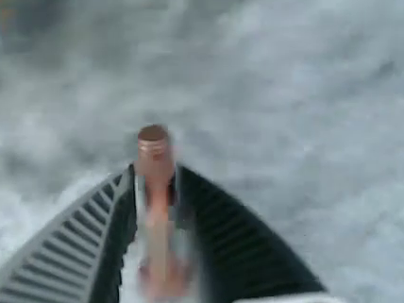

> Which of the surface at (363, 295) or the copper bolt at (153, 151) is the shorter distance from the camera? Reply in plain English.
The copper bolt at (153, 151), I think.
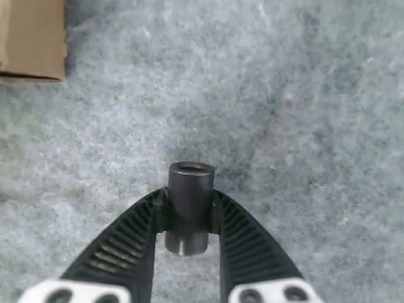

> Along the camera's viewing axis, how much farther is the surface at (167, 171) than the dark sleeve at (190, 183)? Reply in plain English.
2.1 centimeters.
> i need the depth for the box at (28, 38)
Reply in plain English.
Approximately 10.2 centimeters.
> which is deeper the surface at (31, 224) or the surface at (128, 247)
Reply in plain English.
I'd go with the surface at (31, 224).
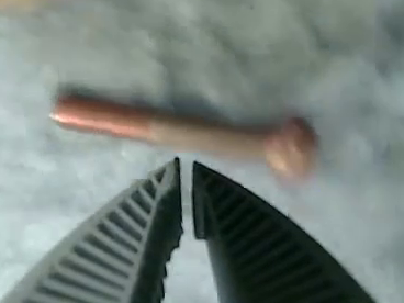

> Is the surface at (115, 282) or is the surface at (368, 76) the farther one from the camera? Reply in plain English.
The surface at (368, 76) is farther.
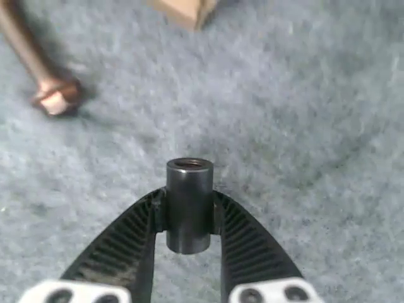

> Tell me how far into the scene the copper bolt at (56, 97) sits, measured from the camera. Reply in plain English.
About 11.3 centimeters.
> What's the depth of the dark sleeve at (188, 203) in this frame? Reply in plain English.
The depth is 11.0 centimeters.
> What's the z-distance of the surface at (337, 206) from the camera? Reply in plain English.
Depth: 14.4 centimeters.
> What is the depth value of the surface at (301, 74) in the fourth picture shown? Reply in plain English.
Maybe 12.8 centimeters.
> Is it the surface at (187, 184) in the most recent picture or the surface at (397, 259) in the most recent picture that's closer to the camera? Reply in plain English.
Going with the surface at (187, 184) in the most recent picture.
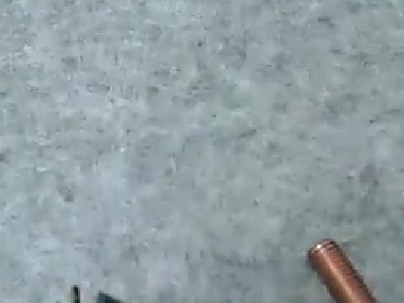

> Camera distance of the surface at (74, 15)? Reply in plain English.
It's 23.4 centimeters away.
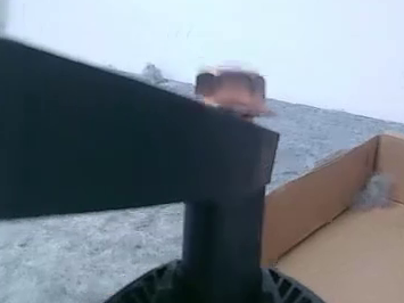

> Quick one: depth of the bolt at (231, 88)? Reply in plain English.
It's roughly 11.2 centimeters from the lens.
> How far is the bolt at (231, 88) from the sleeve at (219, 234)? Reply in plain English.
The distance is about 3.2 centimeters.
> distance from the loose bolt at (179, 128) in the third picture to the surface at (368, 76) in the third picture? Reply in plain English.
Roughly 5.6 centimeters.
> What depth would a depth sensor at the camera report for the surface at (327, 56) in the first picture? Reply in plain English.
Looks like 14.0 centimeters.
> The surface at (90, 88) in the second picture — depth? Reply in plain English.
That's 12.6 centimeters.
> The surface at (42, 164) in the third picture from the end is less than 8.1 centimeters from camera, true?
nope
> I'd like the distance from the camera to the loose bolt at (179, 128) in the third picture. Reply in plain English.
I'd estimate 14.5 centimeters.
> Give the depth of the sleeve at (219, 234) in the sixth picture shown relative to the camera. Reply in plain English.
11.0 centimeters.
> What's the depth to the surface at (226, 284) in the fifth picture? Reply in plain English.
That's 19.4 centimeters.
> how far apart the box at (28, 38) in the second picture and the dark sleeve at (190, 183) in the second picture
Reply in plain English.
Around 7.8 centimeters.
